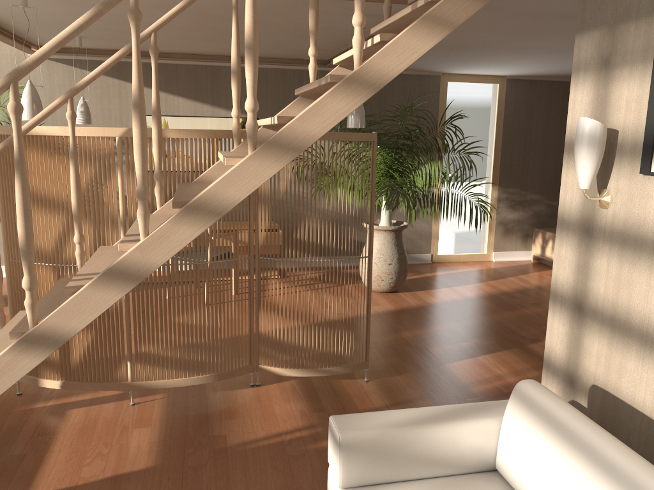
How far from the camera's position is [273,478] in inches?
107

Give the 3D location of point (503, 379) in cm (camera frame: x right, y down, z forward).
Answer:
(121, 92, 388)

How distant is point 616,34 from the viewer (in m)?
2.17

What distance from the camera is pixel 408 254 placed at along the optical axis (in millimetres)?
7353

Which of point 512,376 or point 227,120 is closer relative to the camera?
point 512,376

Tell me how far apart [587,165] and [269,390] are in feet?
7.79

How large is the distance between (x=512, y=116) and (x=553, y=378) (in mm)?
5387

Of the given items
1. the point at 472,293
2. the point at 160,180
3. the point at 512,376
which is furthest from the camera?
the point at 472,293

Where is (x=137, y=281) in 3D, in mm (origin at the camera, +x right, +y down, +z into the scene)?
(-737, 140, 2204)

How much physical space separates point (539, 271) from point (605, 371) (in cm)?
504

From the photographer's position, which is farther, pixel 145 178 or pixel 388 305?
pixel 388 305

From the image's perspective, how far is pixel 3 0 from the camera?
3.84 meters

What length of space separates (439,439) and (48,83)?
5.78m

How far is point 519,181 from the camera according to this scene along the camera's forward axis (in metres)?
7.50

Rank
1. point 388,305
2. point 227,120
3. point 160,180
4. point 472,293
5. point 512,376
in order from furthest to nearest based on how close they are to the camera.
point 227,120 → point 472,293 → point 388,305 → point 512,376 → point 160,180

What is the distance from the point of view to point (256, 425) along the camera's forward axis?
3.21 m

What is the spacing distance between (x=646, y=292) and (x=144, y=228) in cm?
188

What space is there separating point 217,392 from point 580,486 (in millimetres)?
2409

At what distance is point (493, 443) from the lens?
214 cm

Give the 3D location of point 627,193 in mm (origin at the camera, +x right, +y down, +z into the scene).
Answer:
(1131, -194, 2133)

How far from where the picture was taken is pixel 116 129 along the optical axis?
10.2 feet

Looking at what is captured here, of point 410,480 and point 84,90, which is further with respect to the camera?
point 84,90

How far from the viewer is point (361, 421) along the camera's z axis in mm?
2107
